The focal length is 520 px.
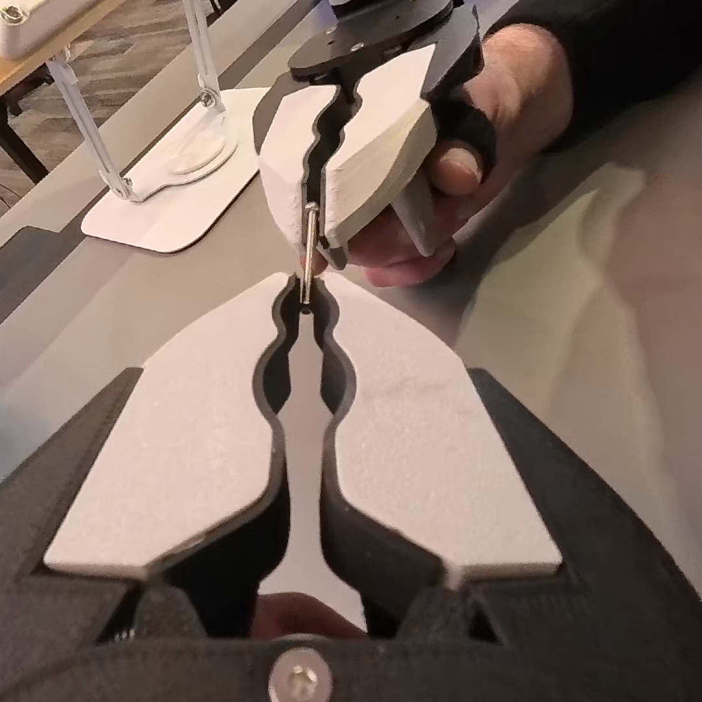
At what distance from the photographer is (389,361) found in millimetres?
97

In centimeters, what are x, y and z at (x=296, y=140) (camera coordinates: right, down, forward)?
(-2.0, -7.4, 17.7)

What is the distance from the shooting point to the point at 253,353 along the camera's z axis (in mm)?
96

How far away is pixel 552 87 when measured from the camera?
0.282 m

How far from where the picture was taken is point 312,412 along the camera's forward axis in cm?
27.4

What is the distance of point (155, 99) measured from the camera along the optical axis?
607 mm

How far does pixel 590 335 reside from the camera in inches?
9.94

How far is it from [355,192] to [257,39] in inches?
23.29

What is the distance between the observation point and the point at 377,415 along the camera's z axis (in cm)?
8.5

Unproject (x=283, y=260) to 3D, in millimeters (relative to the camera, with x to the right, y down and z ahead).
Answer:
(-48, -64, 353)

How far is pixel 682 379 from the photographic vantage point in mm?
229

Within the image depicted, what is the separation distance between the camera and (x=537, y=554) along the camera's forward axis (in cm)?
6.8

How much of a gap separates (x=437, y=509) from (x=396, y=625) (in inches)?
6.16

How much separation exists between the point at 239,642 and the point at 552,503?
0.145ft

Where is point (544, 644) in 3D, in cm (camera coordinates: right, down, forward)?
(2.0, 3.1, 6.0)
